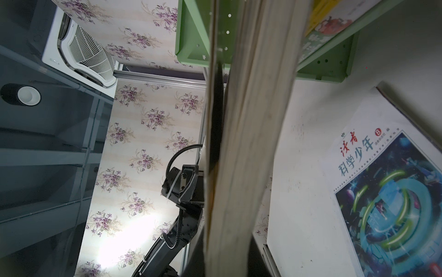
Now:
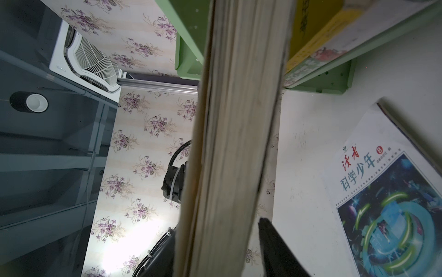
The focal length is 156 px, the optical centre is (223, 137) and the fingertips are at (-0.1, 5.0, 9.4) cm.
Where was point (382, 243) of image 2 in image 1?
[379, 221]
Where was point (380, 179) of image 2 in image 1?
[378, 160]
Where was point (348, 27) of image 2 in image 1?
out of view
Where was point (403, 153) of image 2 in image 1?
[401, 132]
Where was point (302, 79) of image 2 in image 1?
[304, 62]
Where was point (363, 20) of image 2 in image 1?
out of view
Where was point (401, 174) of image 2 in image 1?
[399, 153]
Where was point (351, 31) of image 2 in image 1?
out of view
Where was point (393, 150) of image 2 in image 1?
[392, 131]
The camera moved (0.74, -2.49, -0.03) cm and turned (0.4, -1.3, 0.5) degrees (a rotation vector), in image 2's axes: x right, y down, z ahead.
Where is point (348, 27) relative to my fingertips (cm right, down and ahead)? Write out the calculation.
Match in image 1: out of view, so can't triangulate
Depth by eye ≈ 9.7 cm
Right of the camera ≈ 7.8 cm
Down from the camera ≈ -6.4 cm
Offset = (right, down, depth) − fingertips = (7.8, -6.4, 9.7) − (-0.1, 5.0, 9.4) = (7.9, -11.4, 0.3) cm
Between the fingers? no
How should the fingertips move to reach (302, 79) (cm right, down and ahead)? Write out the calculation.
Match in image 1: (304, 62)
Lens distortion: small
Corrected for the turn = (304, 62) rotated by (-0.4, 1.3, -0.5) degrees = (308, 62)
Shift in y = 62 − 79 = -17 px
Pixels from centre = 62 − 137 = -75 px
Depth = (focal length × move down − pixels from centre × move ahead) / shift = (156 × (-2.49) − (-75) × (-0.03)) / (-17) = (-388.44 − 2.25) / (-17) = -390.69 / (-17) = 23.0 cm
Right of the camera ≈ 11.7 cm
Down from the camera ≈ -8.0 cm
Offset = (right, down, depth) − fingertips = (11.7, -8.0, 23.0) − (-0.1, 5.0, 9.4) = (11.8, -13.0, 13.6) cm
Between the fingers? no
